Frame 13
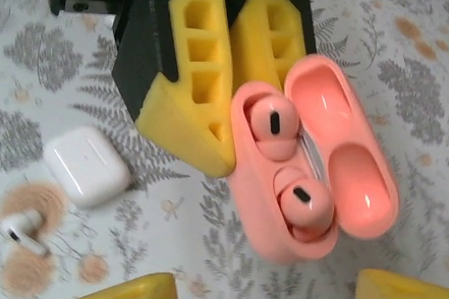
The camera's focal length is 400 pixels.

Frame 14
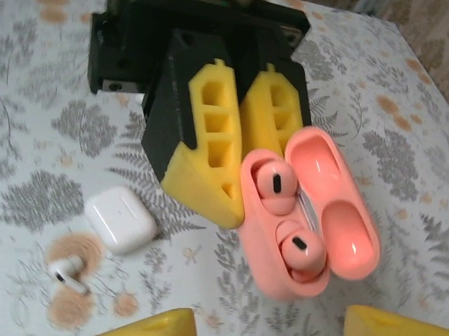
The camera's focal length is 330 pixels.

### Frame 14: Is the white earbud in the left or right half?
left

